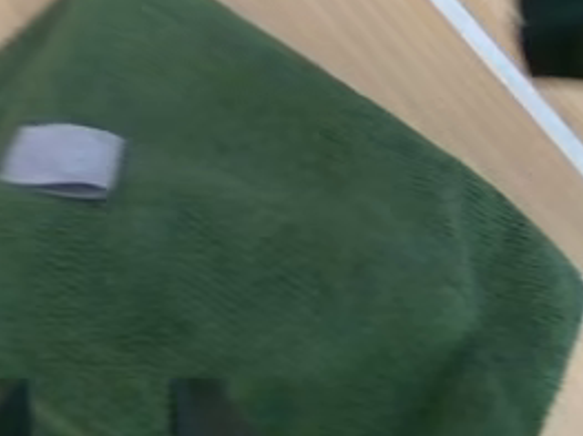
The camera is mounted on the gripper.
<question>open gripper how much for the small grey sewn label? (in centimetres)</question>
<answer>3.1 centimetres</answer>
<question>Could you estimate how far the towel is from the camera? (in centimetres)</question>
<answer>25.7 centimetres</answer>
